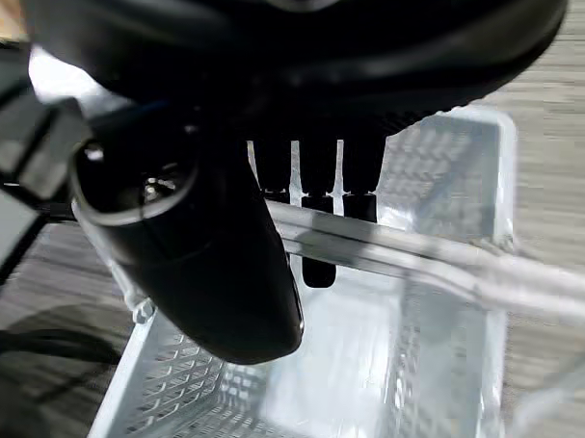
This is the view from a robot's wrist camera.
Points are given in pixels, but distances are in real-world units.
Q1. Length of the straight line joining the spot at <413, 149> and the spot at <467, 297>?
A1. 0.238 metres

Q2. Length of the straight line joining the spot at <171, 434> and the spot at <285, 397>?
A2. 0.167 metres

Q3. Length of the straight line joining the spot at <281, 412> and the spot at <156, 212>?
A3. 0.436 metres

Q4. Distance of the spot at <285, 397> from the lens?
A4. 0.403 metres

